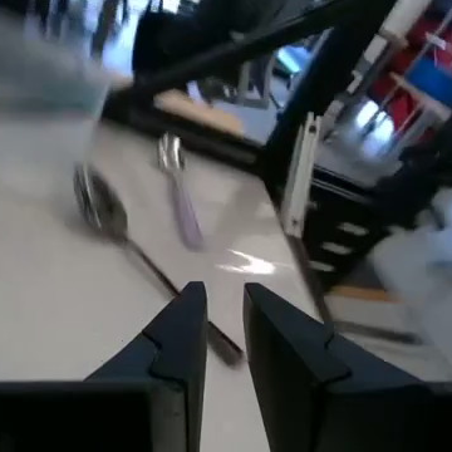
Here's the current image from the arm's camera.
The lavender handle lies to the gripper's left.
The black spoon lies to the gripper's left.
Projected onto the approach axis, the distance from the fingertips to the lavender handle comes to 30 centimeters.
The approach depth from the fingertips to the black spoon is about 21 centimeters.
